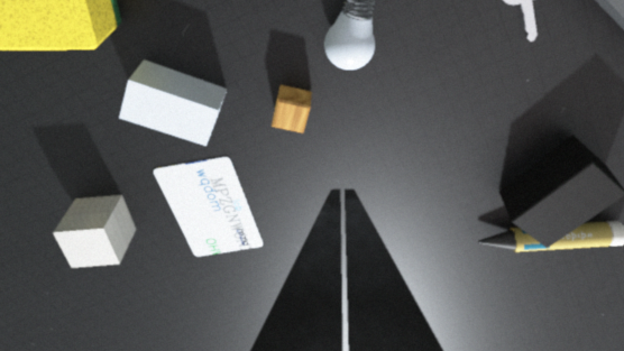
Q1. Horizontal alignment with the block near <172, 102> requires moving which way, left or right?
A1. left

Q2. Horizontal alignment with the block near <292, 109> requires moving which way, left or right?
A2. left

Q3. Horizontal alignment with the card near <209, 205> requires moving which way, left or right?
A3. left

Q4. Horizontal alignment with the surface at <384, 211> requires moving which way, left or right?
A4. right

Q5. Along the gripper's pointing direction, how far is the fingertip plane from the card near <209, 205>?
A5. approx. 20.8 cm

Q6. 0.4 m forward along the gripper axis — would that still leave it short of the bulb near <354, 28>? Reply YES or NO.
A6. NO

